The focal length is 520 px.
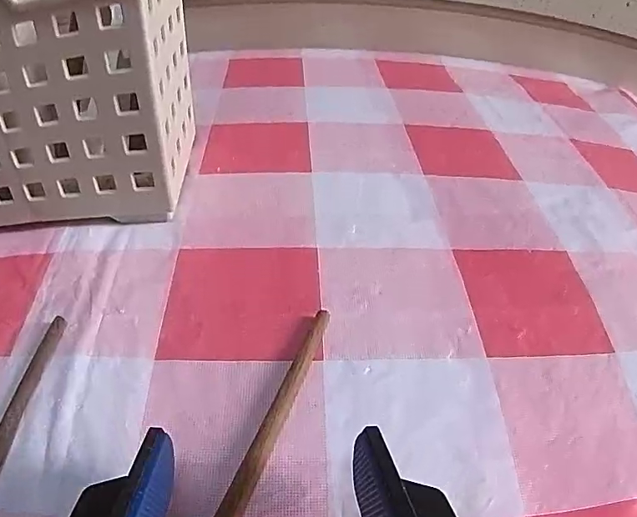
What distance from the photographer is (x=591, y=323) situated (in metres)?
0.187

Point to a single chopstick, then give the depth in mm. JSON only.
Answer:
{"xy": [10, 426], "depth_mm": 139}

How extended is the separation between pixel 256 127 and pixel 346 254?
122 mm

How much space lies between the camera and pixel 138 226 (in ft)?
0.729

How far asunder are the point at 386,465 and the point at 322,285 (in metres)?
0.101

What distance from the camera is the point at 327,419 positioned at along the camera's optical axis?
0.152m

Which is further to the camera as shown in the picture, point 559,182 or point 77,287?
point 559,182

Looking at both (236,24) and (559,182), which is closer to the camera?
(559,182)

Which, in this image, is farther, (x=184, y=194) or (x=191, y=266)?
(x=184, y=194)

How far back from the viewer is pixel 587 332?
0.601 ft

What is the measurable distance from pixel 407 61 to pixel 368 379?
1.025ft

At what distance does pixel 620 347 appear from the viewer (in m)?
0.177

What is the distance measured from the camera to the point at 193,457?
140mm

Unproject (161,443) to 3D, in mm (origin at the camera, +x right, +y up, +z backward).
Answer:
(-35, -41, -107)

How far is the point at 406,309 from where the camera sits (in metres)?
0.188

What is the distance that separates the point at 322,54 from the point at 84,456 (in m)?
0.353

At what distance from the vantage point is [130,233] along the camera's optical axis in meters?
0.218

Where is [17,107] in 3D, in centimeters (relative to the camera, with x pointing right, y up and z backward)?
(-11.8, 6.4, -17.6)
